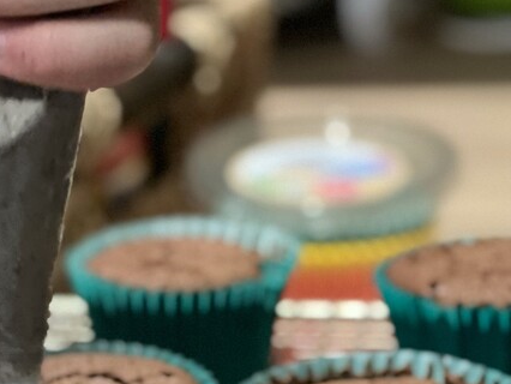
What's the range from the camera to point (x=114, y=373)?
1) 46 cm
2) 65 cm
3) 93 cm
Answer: 2
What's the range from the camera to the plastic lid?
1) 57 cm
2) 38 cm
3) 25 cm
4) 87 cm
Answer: 4
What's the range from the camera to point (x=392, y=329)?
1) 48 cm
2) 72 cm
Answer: 2
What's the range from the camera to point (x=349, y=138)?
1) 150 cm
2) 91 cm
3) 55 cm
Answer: 2
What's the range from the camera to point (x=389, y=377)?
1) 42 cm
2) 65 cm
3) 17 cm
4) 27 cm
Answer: 2
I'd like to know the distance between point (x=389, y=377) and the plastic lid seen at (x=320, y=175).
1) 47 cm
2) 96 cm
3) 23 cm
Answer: 3
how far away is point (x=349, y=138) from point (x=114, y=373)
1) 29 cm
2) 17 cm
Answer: 1
